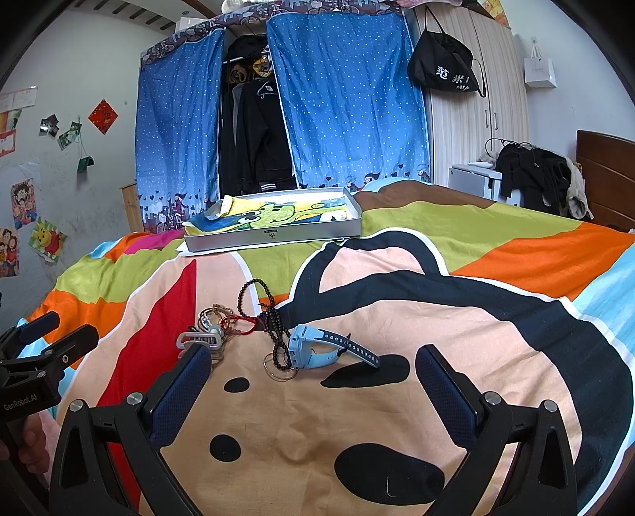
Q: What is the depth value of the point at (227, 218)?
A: approximately 58.1cm
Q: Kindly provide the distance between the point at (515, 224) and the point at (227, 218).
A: approximately 68.2cm
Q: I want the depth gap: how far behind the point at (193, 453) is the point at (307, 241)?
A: approximately 29.1cm
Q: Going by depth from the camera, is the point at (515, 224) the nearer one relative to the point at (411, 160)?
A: yes
